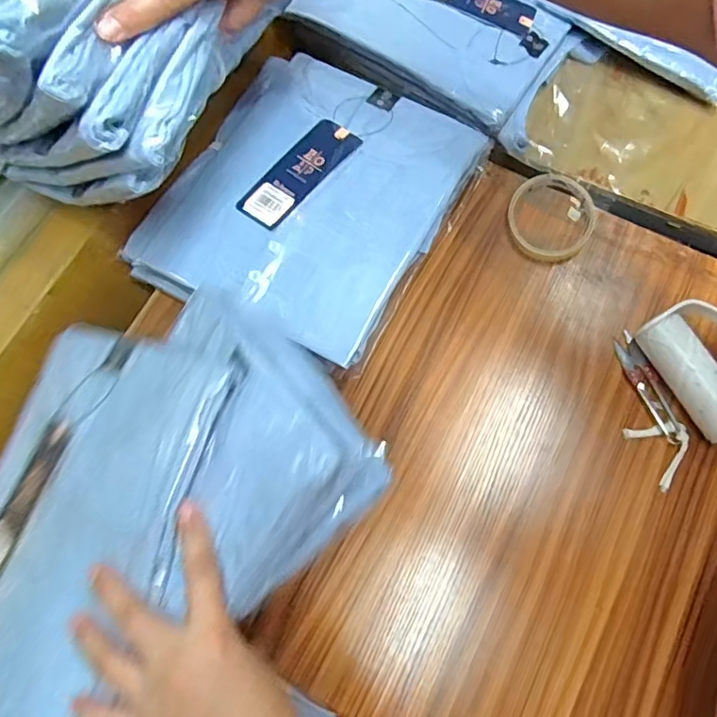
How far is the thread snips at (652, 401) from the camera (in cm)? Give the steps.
Edges: (625, 330), (663, 492)
True size ≈ 14.2 cm
Size in pixels = √((663 - 625)² + (492 - 330)²) = 166 px
Focal length ≈ 550 px
Distance = focal length · true size / size in pixels = 550 · 14.2 / 166 = 47.0 cm
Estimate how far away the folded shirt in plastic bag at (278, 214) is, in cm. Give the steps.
Edges: (326, 63), (180, 300)
True size ≈ 24.6 cm
Size in pixels = √((326 - 180)² + (300 - 63)²) = 278 px
Distance = focal length · true size / size in pixels = 550 · 24.6 / 278 = 48.7 cm
